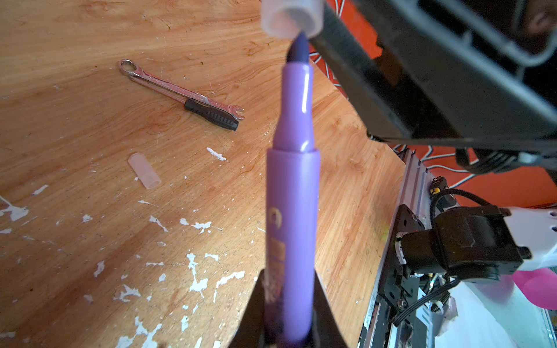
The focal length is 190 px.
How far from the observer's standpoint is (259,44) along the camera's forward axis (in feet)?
1.396

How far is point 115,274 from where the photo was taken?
17.2 cm

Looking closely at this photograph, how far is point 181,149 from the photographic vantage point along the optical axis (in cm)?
24.7

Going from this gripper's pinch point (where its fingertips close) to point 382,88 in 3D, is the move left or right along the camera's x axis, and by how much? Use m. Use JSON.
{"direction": "right", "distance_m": 0.037}

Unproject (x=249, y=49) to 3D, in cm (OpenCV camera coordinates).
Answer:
(-6.9, -22.5, 40.0)

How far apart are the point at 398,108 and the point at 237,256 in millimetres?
214

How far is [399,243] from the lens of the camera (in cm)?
34.6

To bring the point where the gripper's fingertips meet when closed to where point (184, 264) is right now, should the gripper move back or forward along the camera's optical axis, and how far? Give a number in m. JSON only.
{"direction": "forward", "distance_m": 0.105}

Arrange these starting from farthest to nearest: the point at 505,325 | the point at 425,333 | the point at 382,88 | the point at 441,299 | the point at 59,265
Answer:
1. the point at 505,325
2. the point at 441,299
3. the point at 425,333
4. the point at 59,265
5. the point at 382,88

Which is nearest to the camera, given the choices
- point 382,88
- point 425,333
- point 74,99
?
point 382,88

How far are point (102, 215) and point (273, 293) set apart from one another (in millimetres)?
211

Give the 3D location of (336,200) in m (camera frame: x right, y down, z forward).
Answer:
(0.093, 0.053, 0.339)

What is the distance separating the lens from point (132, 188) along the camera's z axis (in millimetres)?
205

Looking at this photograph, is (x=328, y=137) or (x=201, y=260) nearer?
(x=201, y=260)

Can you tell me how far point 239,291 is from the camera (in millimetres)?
212

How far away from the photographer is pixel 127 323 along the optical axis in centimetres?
16.4

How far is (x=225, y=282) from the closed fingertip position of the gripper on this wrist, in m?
0.145

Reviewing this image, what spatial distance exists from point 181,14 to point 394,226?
540 mm

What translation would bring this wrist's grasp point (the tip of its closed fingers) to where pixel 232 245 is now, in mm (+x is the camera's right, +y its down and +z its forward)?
(-58, 35, 134)

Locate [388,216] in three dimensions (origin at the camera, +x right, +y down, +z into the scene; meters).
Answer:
(0.206, 0.090, 0.385)

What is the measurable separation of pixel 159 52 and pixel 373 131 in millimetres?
337

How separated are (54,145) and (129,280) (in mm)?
142

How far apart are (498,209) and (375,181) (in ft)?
0.606

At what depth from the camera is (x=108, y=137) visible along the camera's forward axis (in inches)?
8.43

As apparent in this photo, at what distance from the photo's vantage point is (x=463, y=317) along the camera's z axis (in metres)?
0.362

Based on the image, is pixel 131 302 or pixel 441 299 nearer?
pixel 131 302

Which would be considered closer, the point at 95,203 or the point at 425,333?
the point at 95,203
